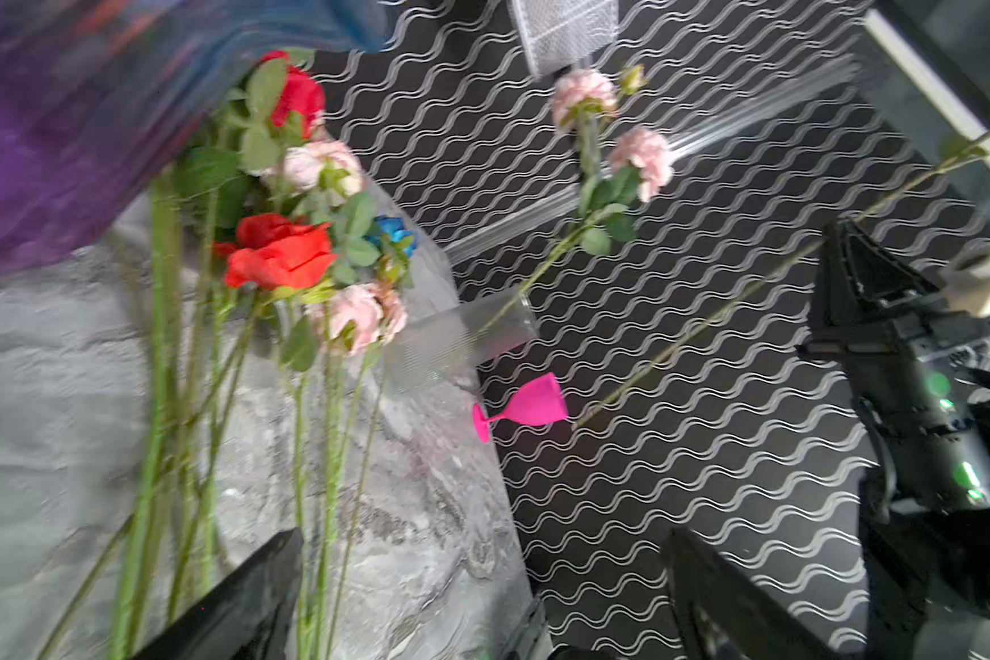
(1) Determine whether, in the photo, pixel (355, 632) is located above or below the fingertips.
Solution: below
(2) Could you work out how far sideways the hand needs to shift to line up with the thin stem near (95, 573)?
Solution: left 18.7 cm
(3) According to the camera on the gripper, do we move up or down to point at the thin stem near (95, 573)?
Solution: down
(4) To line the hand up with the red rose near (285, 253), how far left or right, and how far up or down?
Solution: left 14.2 cm, up 0.3 cm
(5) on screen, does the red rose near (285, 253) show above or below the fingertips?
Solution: above
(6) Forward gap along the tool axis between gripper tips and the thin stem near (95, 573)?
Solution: roughly 5.3 cm
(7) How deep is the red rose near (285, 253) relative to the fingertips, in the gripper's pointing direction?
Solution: roughly 20.5 cm
